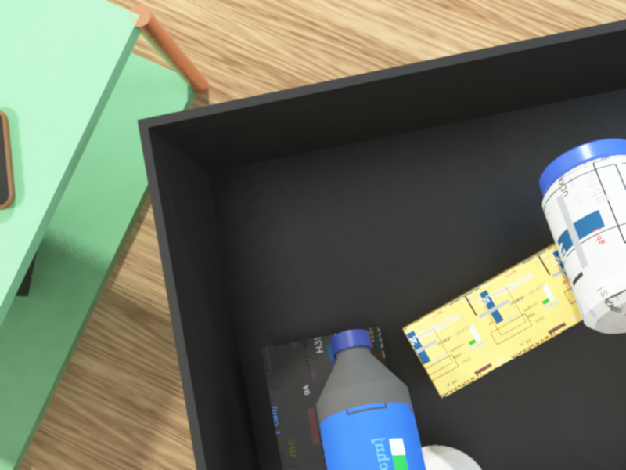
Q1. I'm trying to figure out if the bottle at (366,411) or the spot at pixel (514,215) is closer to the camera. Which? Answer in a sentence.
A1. In this photo, of the bottle at (366,411) and the spot at pixel (514,215), the one closer to the camera is the bottle at (366,411).

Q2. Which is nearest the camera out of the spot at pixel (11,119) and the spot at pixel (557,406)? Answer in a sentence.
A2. The nearer to the camera, of the spot at pixel (11,119) and the spot at pixel (557,406), is the spot at pixel (11,119).

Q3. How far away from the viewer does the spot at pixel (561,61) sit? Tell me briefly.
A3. The spot at pixel (561,61) sits 72.0cm from the camera.

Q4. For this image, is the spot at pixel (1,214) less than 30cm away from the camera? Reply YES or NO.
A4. NO

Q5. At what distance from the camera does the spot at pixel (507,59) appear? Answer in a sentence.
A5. From where the picture was taken, the spot at pixel (507,59) is about 68.3cm away.

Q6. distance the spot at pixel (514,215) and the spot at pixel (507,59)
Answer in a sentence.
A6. The estimated distance from the spot at pixel (507,59) to the spot at pixel (514,215) is 22.3cm.

